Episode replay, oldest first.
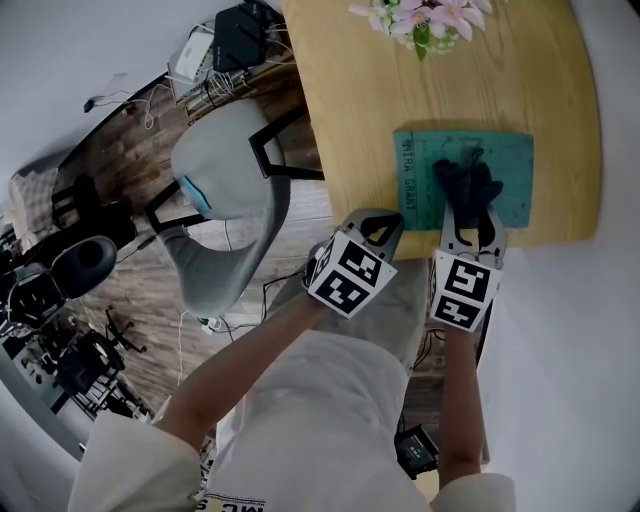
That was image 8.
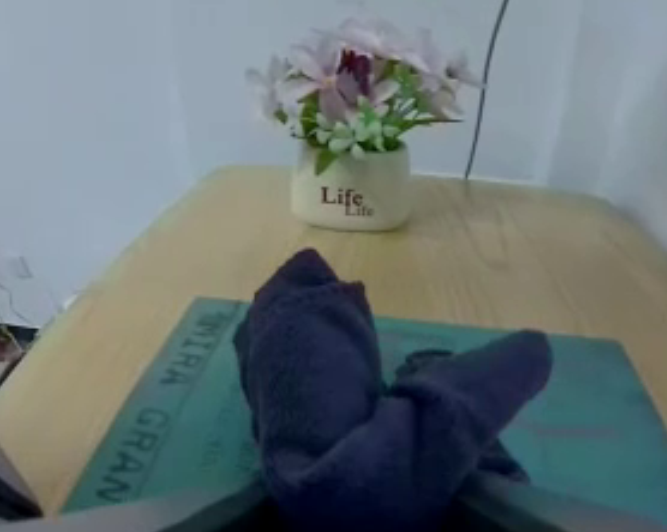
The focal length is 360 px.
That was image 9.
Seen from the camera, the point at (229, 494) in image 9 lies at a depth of 8.2 centimetres.
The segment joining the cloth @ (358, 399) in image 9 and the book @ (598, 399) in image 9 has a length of 13.4 centimetres.
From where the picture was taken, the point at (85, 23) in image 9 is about 60.4 centimetres away.
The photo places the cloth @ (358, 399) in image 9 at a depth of 9.7 centimetres.
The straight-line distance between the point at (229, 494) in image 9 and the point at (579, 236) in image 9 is 43.3 centimetres.
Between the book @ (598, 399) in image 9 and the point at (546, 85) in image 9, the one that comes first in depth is the book @ (598, 399) in image 9.
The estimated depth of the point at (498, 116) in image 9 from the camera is 55.7 centimetres.
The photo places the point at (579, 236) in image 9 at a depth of 36.7 centimetres.
